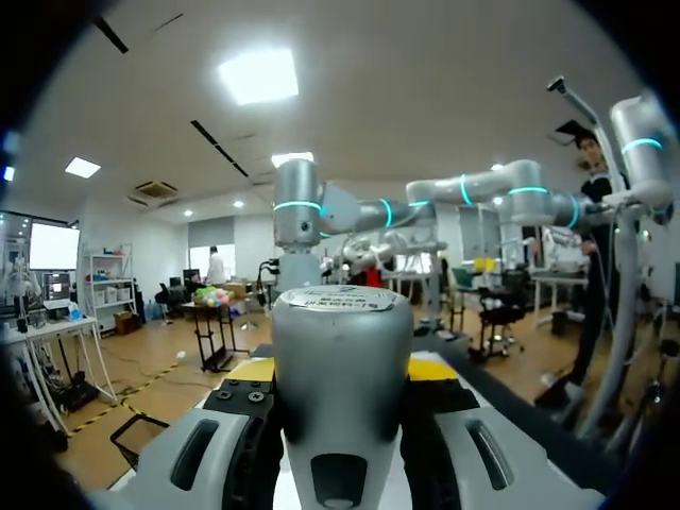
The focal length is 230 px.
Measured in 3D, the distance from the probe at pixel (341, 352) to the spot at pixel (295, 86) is 2.107 meters.
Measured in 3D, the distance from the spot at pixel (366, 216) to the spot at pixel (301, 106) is 1.948 meters.
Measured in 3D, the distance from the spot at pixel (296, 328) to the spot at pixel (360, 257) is 1.609 meters.
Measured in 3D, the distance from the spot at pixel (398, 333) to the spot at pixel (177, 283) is 5.922 meters.
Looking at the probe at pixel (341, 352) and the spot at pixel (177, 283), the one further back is the spot at pixel (177, 283).
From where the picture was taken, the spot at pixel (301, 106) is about 1.835 meters away.
